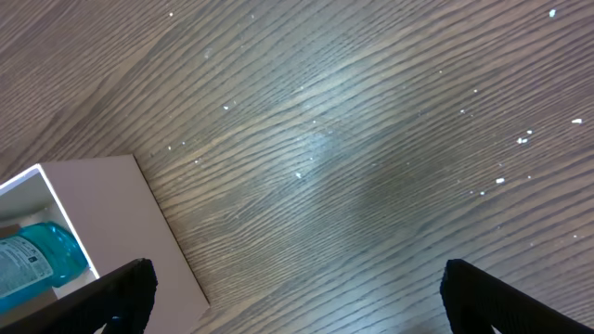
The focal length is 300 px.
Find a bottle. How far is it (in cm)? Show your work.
Position in the image: (42, 256)
Endpoints: (18, 233), (44, 289)
Span in the image = √((44 − 18)² + (289 − 233)²) = 62 px
Physical span ≈ 6.5 cm
Depth = focal length × physical span / span in the image = 300 × 6.5 / 62 = 31.5 cm
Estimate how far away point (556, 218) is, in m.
0.26
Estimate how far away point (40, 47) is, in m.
0.34
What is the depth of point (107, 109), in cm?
32.8
